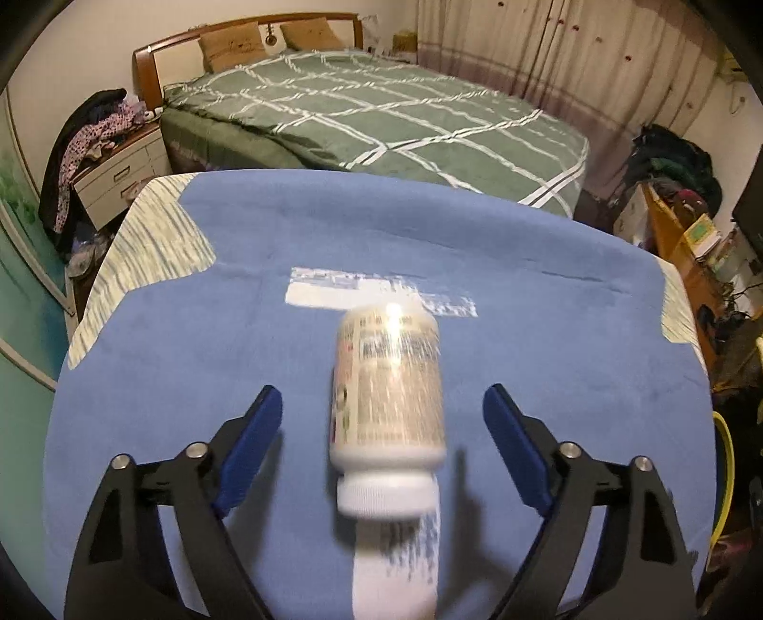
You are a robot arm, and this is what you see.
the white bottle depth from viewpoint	0.084 m
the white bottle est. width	0.038 m
